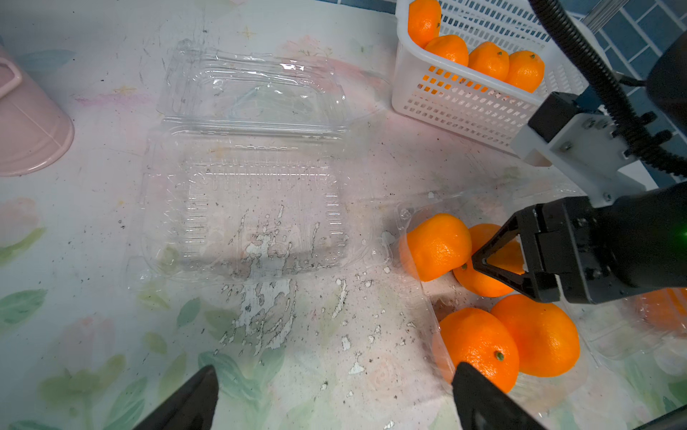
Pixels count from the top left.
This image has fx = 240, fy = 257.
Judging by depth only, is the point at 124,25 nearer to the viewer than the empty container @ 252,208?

No

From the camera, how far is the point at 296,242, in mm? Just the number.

270

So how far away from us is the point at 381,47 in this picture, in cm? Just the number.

43.3

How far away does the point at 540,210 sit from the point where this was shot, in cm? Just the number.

17.7

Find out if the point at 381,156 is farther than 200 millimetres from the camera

Yes

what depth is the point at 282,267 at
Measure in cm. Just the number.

25.7

